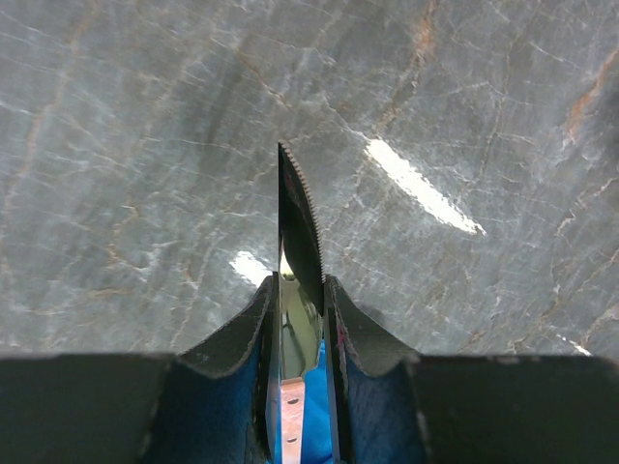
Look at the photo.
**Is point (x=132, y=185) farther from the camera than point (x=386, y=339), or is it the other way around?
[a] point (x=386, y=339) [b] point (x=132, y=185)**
b

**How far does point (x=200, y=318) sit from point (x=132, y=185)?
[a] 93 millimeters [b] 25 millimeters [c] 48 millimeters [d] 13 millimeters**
a

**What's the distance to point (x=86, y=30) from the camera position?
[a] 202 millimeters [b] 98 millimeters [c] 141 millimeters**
a

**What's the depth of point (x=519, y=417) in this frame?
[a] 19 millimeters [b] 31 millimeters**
b

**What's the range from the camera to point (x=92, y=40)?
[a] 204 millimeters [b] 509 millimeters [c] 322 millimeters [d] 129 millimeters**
a

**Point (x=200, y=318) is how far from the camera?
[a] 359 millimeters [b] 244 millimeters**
b

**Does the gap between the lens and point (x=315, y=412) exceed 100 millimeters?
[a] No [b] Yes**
b

